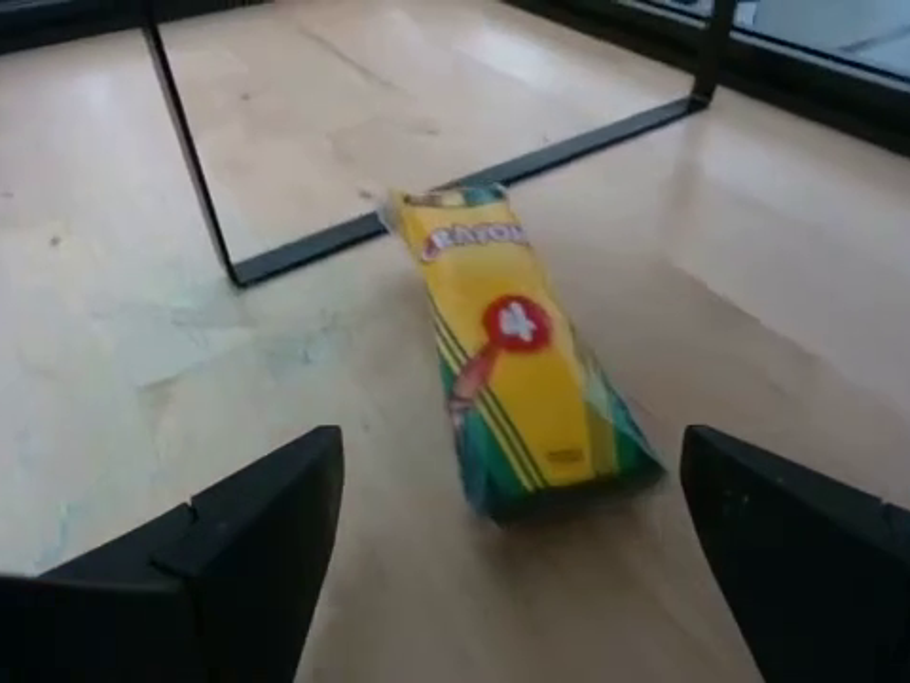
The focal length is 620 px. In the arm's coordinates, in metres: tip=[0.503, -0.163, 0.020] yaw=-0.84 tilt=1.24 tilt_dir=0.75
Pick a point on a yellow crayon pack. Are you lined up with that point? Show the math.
Yellow crayon pack: at (516, 351)
Going straight down, the gripper lands at: (511, 448)
Gap right in the image ≈ 0.002 m
Gap up in the image ≈ 0.019 m
Image right, in the arm's axes = (cos(yaw), sin(yaw)) = (cos(-0.84), sin(-0.84)) = (0.667, -0.745)
Image up, in the arm's axes = (-sin(yaw), cos(yaw)) = (0.745, 0.667)
Move = gap right × image right + gap up × image up = 0.002 × (0.667, -0.745) + 0.019 × (0.745, 0.667) = (0.015, 0.011) m
New position = tip + move = (0.503, -0.163) + (0.015, 0.011) = (0.518, -0.152) m
Distance to move = √(0.015² + 0.011²) = 0.019 m
Lined up (within 0.02 m)? 0.019 < 0.02, so yes
